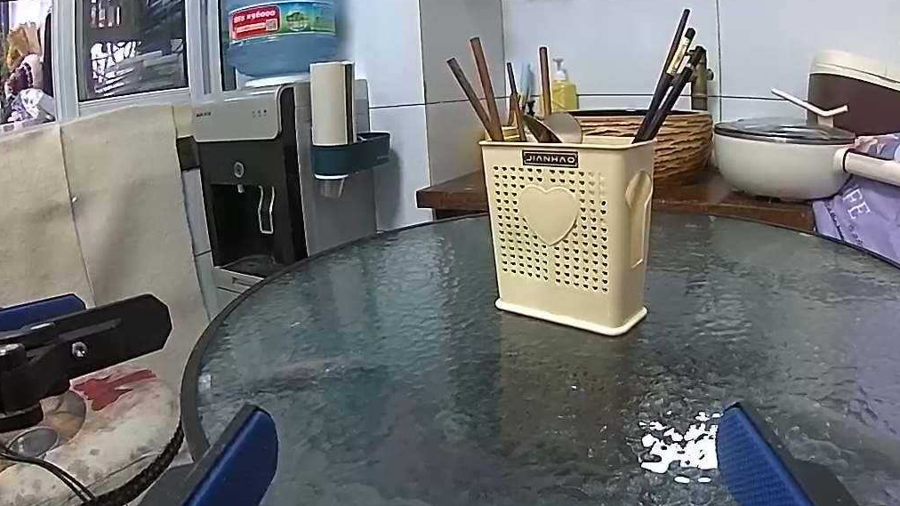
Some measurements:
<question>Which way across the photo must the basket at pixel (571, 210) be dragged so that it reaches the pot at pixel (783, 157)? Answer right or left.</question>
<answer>Right.</answer>
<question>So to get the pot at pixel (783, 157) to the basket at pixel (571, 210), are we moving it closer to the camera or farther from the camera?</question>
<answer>Closer.</answer>
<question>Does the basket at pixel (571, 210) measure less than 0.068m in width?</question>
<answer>No.</answer>
